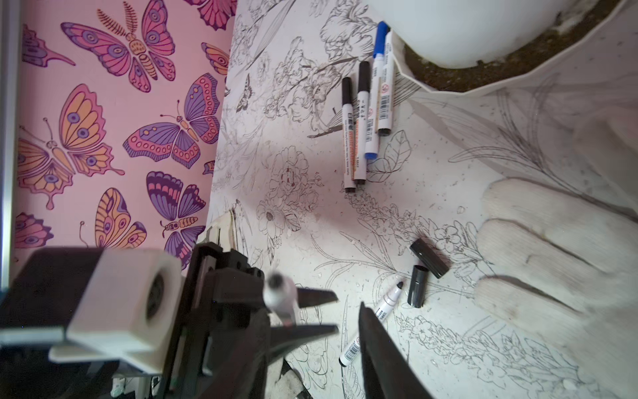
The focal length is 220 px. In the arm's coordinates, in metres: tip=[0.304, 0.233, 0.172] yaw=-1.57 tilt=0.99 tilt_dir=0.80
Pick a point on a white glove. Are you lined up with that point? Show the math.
White glove: pixel (552, 241)
Spot straight below the gripper: (438, 275)
Gap right in the picture ~ 0.072 m
Gap up in the picture ~ 0.028 m
Picture right, in the arm's axes = (cos(yaw), sin(yaw)) = (cos(-1.57), sin(-1.57)) = (0.001, -1.000)
Picture up, in the arm's axes = (-sin(yaw), cos(yaw)) = (1.000, 0.001)
Move = gap right * picture right + gap up * picture up = 0.072 * (0.001, -1.000) + 0.028 * (1.000, 0.001) = (0.028, -0.072) m
New position = tip + move = (0.304, 0.233) + (0.028, -0.072) = (0.332, 0.161) m
Length of the move = sqrt(0.028**2 + (-0.072)**2) = 0.077 m
Lined up (within 0.02 m)? 0.077 >= 0.02, so no
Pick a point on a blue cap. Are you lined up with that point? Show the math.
Blue cap: pixel (379, 49)
Spot straight below the gripper: (438, 275)
Gap right in the picture ~ -0.038 m
Gap up in the picture ~ 0.224 m
Picture right, in the arm's axes = (cos(yaw), sin(yaw)) = (cos(-1.57), sin(-1.57)) = (0.001, -1.000)
Picture up, in the arm's axes = (-sin(yaw), cos(yaw)) = (1.000, 0.001)
Move = gap right * picture right + gap up * picture up = -0.038 * (0.001, -1.000) + 0.224 * (1.000, 0.001) = (0.224, 0.038) m
New position = tip + move = (0.304, 0.233) + (0.224, 0.038) = (0.528, 0.271) m
Length of the move = sqrt(0.224**2 + 0.038**2) = 0.227 m
Lined up (within 0.02 m)? 0.227 >= 0.02, so no
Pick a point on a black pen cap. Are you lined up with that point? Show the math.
Black pen cap: pixel (419, 248)
Spot straight below the gripper: (438, 275)
Gap right in the picture ~ -0.014 m
Gap up in the picture ~ 0.021 m
Picture right, in the arm's axes = (cos(yaw), sin(yaw)) = (cos(-1.57), sin(-1.57)) = (0.001, -1.000)
Picture up, in the arm's axes = (-sin(yaw), cos(yaw)) = (1.000, 0.001)
Move = gap right * picture right + gap up * picture up = -0.014 * (0.001, -1.000) + 0.021 * (1.000, 0.001) = (0.021, 0.014) m
New position = tip + move = (0.304, 0.233) + (0.021, 0.014) = (0.325, 0.247) m
Length of the move = sqrt(0.021**2 + 0.014**2) = 0.025 m
Lined up (within 0.02 m)? 0.025 >= 0.02, so no
